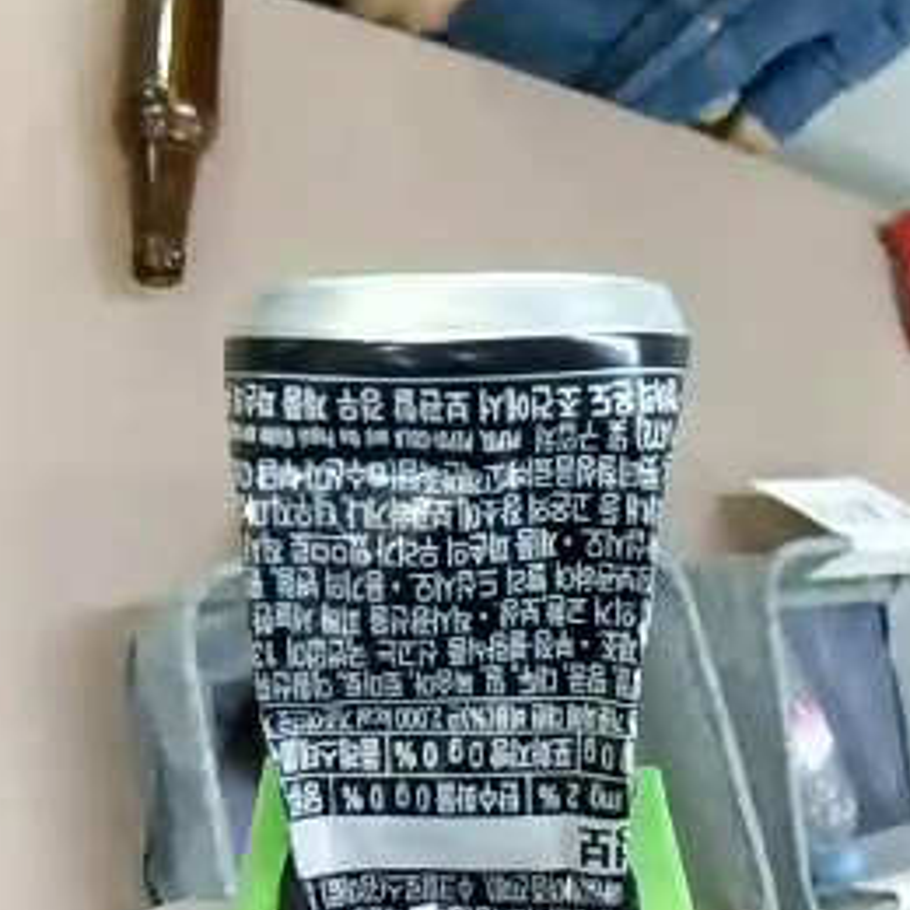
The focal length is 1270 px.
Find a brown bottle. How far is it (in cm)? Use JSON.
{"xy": [173, 1], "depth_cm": 61.1}
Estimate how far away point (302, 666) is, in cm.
11.8
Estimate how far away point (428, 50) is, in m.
0.782
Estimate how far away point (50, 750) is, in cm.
54.1
